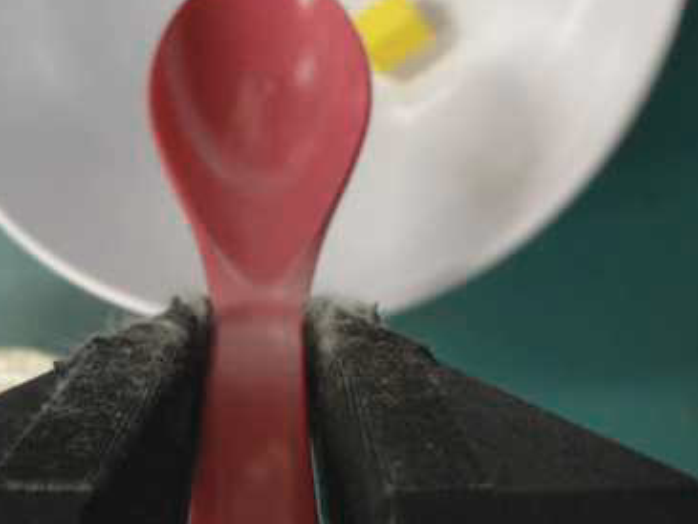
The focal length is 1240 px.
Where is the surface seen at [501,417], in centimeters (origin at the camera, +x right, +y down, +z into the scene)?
(1.3, 1.3, 10.5)

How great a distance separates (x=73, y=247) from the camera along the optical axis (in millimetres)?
223

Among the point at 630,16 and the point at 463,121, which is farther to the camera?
the point at 463,121

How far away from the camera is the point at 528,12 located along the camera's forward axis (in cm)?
25.7

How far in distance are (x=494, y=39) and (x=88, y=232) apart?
0.094 meters

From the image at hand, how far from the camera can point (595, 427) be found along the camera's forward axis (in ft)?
0.869

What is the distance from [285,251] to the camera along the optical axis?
167 mm

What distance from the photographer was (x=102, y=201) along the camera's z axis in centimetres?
23.6

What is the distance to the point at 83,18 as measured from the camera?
0.856ft

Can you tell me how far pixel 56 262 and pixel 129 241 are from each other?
1.5 cm

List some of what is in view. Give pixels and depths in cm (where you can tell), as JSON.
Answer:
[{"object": "yellow block", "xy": [394, 25], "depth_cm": 25.2}, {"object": "glossy red-pink spoon", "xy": [259, 109]}]

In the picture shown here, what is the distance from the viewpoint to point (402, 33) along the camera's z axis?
0.831 ft

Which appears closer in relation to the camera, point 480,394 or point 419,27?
point 480,394

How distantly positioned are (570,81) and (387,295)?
56mm

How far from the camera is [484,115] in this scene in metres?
0.251

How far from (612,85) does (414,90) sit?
0.057m

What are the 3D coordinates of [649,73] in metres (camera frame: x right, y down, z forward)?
(0.048, -0.030, 0.205)

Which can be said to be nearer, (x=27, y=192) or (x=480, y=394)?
(x=480, y=394)
